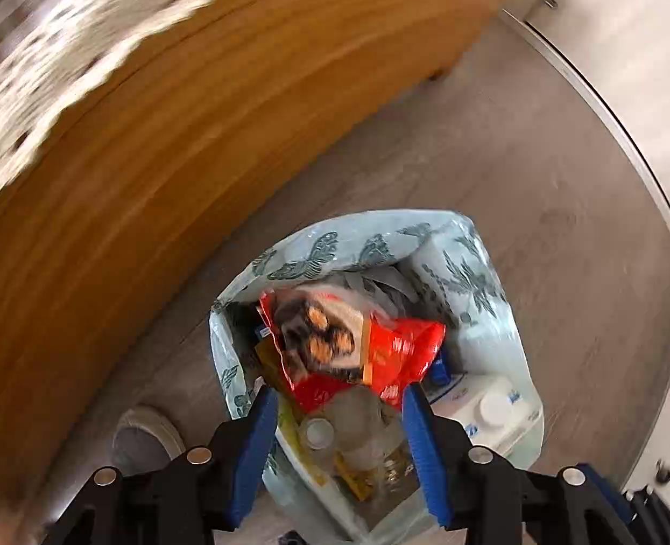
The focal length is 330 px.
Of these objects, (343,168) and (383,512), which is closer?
(383,512)

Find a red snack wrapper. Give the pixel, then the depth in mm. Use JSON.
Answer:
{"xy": [354, 347], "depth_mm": 248}

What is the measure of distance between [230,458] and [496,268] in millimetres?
521

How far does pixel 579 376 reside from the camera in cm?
49.1

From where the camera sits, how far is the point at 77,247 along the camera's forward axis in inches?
5.86

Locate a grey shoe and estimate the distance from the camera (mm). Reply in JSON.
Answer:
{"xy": [144, 439], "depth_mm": 340}

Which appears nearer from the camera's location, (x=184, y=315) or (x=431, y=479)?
(x=431, y=479)

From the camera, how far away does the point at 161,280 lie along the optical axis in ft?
0.987

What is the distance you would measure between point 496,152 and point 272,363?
546 millimetres

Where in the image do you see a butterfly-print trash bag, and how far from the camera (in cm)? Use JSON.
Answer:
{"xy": [365, 250], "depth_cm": 25.4}

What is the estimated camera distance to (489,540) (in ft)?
0.139

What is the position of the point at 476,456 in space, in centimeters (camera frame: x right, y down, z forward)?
(3.6, 4.6, 6.9)

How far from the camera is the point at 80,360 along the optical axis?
23.5cm

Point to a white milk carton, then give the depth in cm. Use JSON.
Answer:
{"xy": [483, 406], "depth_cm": 21.8}

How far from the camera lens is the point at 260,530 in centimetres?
37.2

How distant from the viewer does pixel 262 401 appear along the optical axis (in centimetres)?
10.6

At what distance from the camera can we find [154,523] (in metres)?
0.055

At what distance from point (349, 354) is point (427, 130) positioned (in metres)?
0.451

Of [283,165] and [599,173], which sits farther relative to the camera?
[599,173]

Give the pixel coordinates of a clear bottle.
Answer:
(359, 433)

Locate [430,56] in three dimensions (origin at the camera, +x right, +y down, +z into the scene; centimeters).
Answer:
(13.2, -31.3, 38.7)

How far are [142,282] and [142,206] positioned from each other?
0.345 feet
